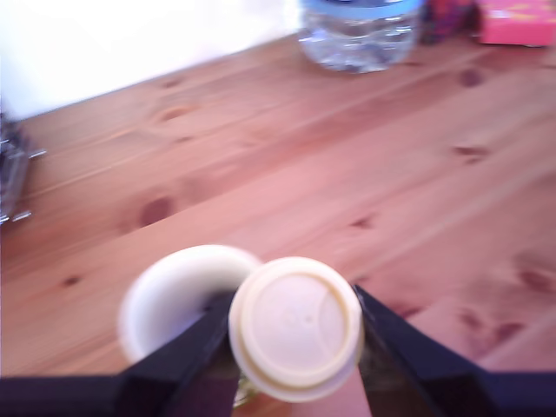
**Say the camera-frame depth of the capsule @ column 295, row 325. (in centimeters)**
Around 10.4 cm.

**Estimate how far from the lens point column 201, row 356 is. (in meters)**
Estimated at 0.085 m.

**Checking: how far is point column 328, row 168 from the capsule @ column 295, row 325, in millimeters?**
Best guess: 301 mm.

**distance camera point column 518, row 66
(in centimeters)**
Roughly 49.4 cm from the viewpoint.

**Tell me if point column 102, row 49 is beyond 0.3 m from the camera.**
yes

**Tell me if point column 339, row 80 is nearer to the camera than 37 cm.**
no

